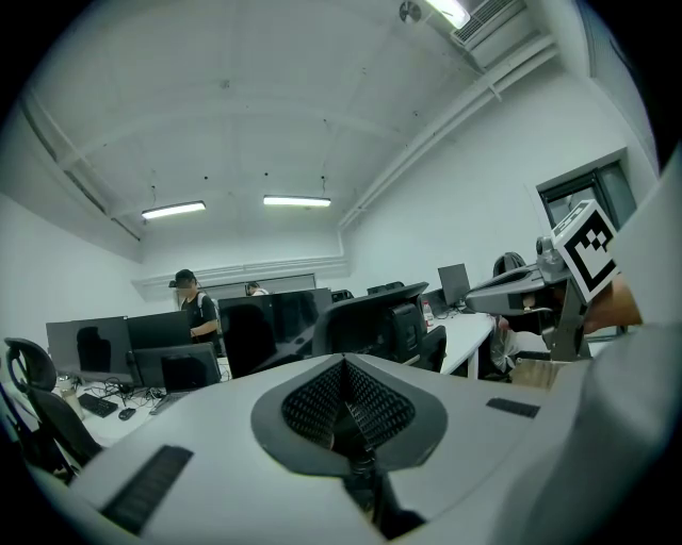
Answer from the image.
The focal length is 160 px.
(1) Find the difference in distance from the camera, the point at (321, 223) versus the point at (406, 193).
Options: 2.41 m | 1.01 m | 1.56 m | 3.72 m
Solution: 1.56 m
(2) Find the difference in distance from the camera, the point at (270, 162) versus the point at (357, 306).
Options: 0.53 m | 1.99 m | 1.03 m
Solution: 1.99 m
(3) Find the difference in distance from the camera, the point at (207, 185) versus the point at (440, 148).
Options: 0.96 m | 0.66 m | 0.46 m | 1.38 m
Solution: 0.46 m
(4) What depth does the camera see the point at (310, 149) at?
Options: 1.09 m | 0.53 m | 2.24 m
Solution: 2.24 m
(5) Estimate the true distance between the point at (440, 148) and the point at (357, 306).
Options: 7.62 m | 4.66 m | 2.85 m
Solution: 2.85 m
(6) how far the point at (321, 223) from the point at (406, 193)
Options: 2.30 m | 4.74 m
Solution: 2.30 m
